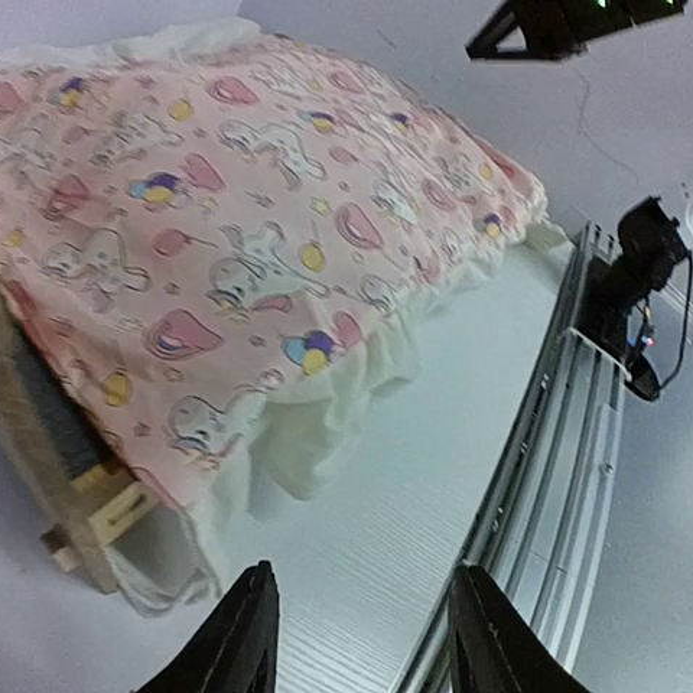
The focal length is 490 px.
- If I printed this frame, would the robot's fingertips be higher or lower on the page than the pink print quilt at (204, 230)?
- lower
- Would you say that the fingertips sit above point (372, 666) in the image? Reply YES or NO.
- YES
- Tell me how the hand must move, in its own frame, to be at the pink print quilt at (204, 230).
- left by 8.3 cm, then up by 3.7 cm, then forward by 17.4 cm
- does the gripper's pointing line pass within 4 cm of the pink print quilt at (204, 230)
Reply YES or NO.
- NO
